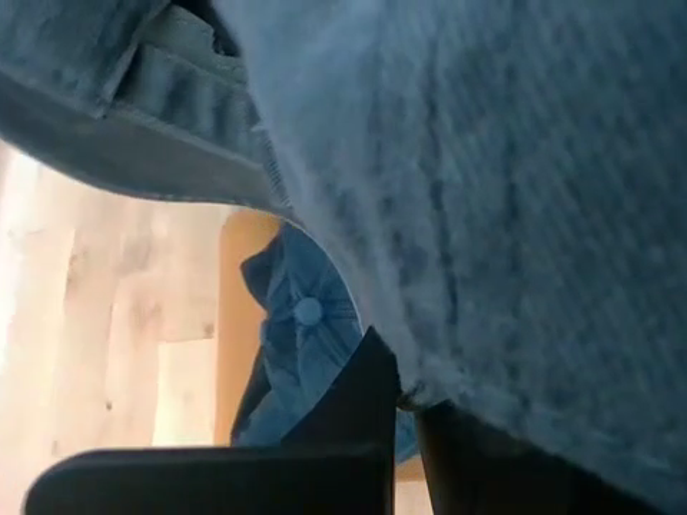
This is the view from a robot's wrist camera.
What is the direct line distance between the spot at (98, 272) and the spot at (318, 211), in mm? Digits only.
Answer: 408
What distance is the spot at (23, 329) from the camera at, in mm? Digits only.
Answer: 424
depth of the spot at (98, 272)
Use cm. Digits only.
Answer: 43.1
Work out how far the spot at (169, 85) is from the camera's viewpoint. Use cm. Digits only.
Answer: 12.5
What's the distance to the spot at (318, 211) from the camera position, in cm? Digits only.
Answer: 8.9
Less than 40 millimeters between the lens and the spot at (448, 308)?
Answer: no
